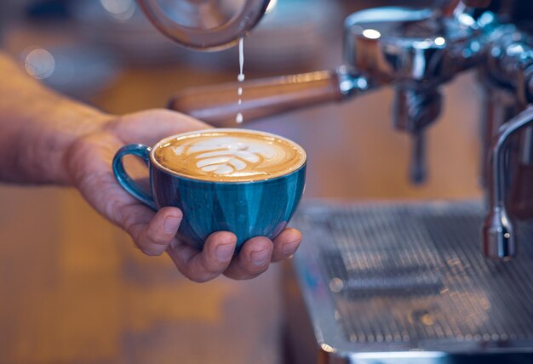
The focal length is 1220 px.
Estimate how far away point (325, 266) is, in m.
0.943
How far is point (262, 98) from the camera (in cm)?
88.8
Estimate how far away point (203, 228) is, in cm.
75.3
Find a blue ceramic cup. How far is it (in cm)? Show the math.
Location: (216, 199)
Edges: (117, 180), (293, 213)
Span in the image = sqrt((293 - 117)**2 + (213 - 180)**2) = 179 px
Actual span ~ 10.9 cm
Distance from the camera = focal length * actual span / span in the image = 1220 * 10.9 / 179 = 74.3 cm
